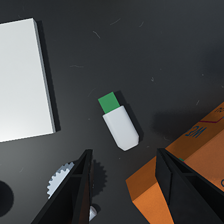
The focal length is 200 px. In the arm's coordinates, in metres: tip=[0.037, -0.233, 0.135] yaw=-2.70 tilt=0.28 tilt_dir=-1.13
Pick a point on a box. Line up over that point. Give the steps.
Box: pixel (215, 157)
Spot straight below the gripper: (115, 141)
Gap right in the picture ≈ 0.069 m
Gap up in the picture ≈ -0.007 m
Picture right, in the arm's axes = (cos(yaw), sin(yaw)) = (cos(-2.70), sin(-2.70)) = (-0.904, -0.427)
Picture up, in the arm's axes = (-sin(yaw), cos(yaw)) = (0.427, -0.904)
Move = gap right × picture right + gap up × picture up = 0.069 × (-0.904, -0.427) + (-0.007) × (0.427, -0.904) = (-0.065, -0.023) m
Goal = tip + move = (0.037, -0.233) + (-0.065, -0.023) = (-0.028, -0.256) m
Length of the move = √((-0.065)² + (-0.023)²) = 0.069 m
Lined up before the move (within 0.02 m)? 0.069 ≥ 0.02, so no
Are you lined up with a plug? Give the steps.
Plug: pixel (119, 122)
Spot straight below the gripper: (115, 141)
Gap right in the picture ≈ 0.003 m
Gap up in the picture ≈ 0.018 m
Picture right, in the arm's axes = (cos(yaw), sin(yaw)) = (cos(-2.70), sin(-2.70)) = (-0.904, -0.427)
Picture up, in the arm's axes = (-sin(yaw), cos(yaw)) = (0.427, -0.904)
Move = gap right × picture right + gap up × picture up = 0.003 × (-0.904, -0.427) + 0.018 × (0.427, -0.904) = (0.005, -0.018) m
Goal = tip + move = (0.037, -0.233) + (0.005, -0.018) = (0.042, -0.251) m
Length of the move = √(0.005² + (-0.018)²) = 0.019 m
Lined up (within 0.02 m)? 0.019 < 0.02, so yes
